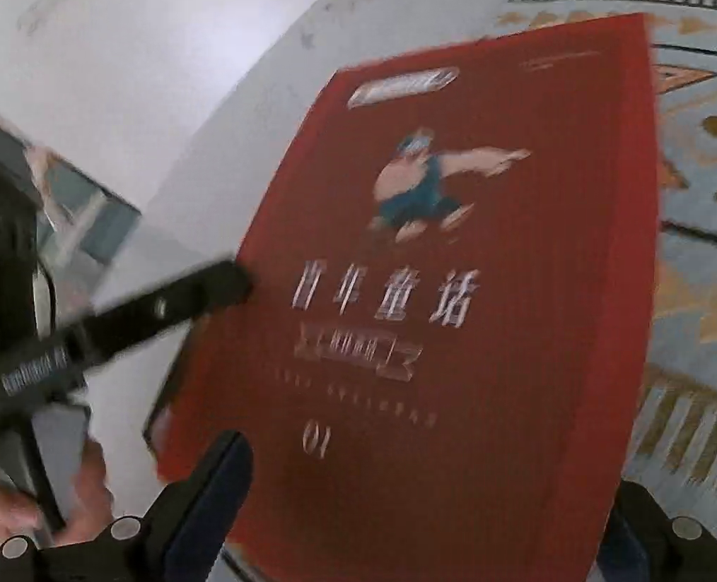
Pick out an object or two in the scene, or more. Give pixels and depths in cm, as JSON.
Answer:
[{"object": "red book", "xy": [452, 280], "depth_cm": 11.9}]

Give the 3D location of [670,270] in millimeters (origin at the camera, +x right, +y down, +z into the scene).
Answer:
(118, -10, 134)

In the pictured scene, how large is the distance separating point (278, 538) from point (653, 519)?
4.20 inches

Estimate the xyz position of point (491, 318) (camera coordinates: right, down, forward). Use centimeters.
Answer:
(3.4, 0.7, 10.7)

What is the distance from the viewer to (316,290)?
0.490 feet

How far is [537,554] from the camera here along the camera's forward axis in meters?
0.077

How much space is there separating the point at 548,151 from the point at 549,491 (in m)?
0.095

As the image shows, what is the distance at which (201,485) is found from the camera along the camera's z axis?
87 mm

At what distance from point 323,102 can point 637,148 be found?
6.09 inches

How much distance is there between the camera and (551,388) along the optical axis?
0.297 ft

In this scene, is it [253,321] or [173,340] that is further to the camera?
[173,340]

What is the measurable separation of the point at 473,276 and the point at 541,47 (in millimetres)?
101

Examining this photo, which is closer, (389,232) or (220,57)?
(389,232)

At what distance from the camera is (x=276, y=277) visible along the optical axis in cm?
16.7

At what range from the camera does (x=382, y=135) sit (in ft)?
0.546

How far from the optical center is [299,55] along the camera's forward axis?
0.480 m

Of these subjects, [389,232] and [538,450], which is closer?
[538,450]

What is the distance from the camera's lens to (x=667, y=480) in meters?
0.105
